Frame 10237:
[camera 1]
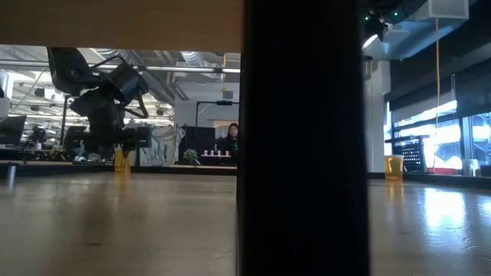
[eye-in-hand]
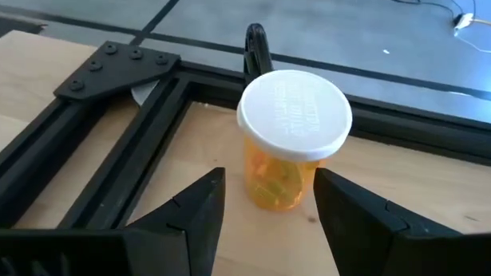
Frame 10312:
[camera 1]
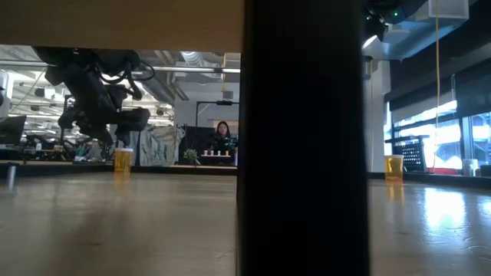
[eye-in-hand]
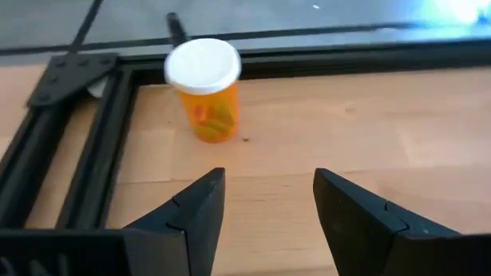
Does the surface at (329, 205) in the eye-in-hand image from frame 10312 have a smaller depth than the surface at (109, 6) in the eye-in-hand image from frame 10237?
Yes.
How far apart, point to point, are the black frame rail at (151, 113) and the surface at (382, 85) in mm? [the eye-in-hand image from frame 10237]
1434
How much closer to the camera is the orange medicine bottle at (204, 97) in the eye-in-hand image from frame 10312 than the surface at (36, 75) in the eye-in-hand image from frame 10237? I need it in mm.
37
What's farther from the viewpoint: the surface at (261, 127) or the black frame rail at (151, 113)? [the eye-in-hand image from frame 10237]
black frame rail at (151, 113)
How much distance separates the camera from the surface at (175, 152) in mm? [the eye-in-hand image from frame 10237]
168
